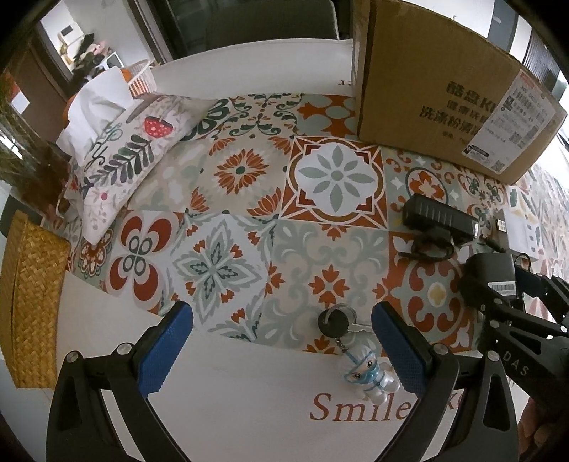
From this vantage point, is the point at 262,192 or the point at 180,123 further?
the point at 180,123

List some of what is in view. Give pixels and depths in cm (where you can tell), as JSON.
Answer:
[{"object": "patterned table mat", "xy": [249, 199], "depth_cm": 19.1}, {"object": "woven basket", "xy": [30, 291]}, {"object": "floral tissue pouch", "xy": [121, 160], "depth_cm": 17.9}, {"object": "small figure keychain", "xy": [359, 359], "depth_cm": 11.5}]

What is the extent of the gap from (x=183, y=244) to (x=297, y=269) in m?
0.105

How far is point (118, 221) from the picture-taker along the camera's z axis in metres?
0.210

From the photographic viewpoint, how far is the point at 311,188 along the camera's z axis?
0.621ft

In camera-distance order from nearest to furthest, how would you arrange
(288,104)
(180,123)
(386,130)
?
(386,130) < (180,123) < (288,104)

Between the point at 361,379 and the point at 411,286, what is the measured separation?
8.3 centimetres

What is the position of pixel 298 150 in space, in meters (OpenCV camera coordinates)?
(0.016, -0.092, 0.206)

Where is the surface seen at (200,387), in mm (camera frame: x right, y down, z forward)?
(-67, 120, 141)

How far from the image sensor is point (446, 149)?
6.49 inches

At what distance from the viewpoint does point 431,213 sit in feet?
0.456

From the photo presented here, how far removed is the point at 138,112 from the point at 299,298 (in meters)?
0.267

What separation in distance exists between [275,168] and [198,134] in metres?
0.127

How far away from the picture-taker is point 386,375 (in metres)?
0.117

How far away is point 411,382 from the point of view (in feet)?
0.203

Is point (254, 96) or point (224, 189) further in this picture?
point (254, 96)

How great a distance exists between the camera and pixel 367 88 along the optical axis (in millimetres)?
138

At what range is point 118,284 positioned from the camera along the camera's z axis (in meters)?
0.182
